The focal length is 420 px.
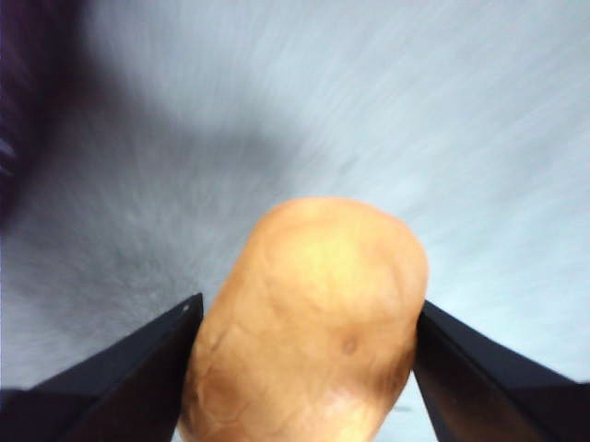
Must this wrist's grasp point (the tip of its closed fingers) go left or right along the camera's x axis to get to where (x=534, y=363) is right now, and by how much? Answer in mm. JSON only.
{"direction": "right", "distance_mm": 49}

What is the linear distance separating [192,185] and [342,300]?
111mm

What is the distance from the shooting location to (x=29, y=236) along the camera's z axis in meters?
0.171

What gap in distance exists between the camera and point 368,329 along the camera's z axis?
0.090m

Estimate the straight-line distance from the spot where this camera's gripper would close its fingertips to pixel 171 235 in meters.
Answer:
0.076

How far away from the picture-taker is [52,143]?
6.58 inches

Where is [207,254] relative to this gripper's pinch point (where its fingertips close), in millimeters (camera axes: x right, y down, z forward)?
(-41, -12, 52)

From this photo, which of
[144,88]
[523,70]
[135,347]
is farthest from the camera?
[523,70]

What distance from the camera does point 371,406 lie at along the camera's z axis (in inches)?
3.57

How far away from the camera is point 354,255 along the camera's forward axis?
0.305ft

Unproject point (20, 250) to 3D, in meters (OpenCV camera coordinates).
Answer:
(-0.114, 0.011, 0.171)

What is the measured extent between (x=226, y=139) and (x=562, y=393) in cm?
14.9

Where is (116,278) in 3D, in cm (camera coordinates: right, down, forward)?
(-7.9, 2.4, 17.9)

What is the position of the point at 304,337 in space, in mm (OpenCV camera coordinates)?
(1, 24, 88)

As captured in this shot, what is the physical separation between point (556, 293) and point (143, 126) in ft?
0.708

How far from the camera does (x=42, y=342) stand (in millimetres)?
177

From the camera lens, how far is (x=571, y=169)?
211 millimetres

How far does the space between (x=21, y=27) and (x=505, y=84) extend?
0.651 feet

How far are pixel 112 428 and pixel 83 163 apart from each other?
122 millimetres

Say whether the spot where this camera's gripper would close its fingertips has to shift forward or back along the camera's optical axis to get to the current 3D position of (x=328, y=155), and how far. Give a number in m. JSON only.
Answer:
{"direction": "forward", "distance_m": 0.056}

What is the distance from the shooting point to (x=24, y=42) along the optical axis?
0.143 meters

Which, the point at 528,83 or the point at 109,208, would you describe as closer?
the point at 109,208

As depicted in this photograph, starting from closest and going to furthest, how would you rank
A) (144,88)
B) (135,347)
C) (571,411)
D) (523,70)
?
(571,411)
(135,347)
(144,88)
(523,70)

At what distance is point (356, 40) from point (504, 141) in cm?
8.7

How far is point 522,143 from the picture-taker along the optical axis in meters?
0.204

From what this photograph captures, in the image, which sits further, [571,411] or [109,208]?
[109,208]

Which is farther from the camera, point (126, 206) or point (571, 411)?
point (126, 206)
